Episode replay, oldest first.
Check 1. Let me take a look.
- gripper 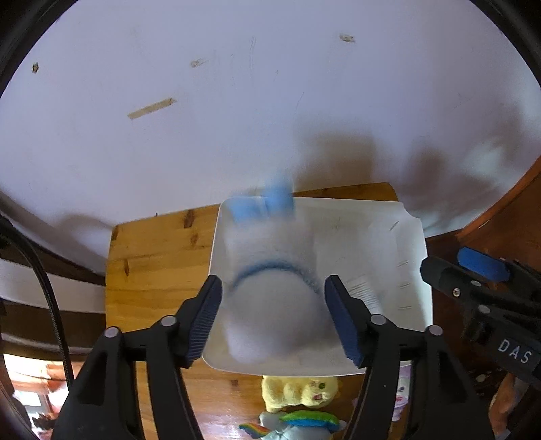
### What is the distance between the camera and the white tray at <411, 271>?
~26.6 centimetres

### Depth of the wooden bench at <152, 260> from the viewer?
~33.7 centimetres

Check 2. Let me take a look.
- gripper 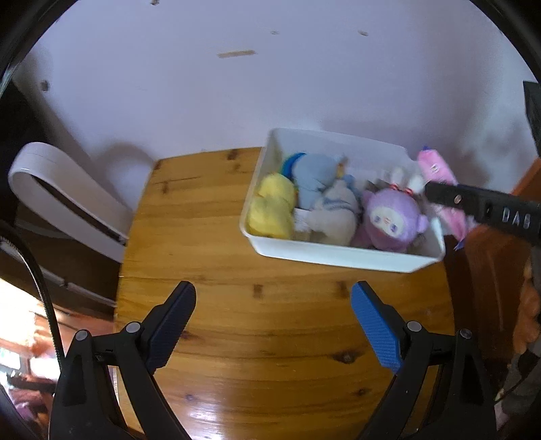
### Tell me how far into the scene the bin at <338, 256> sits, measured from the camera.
~25.3 centimetres

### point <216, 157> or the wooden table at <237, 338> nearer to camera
The wooden table at <237, 338>

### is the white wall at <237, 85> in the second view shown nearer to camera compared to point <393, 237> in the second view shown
No

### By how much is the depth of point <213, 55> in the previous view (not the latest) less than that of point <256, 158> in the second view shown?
26.6 centimetres

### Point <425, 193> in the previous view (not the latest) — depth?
~43.8 centimetres

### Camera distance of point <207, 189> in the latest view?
~38.3 centimetres

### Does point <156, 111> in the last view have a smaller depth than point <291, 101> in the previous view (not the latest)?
No

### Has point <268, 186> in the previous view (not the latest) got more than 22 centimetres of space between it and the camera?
Yes

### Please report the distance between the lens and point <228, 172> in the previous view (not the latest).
~30.7 centimetres

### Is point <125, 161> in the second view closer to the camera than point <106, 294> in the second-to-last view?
No

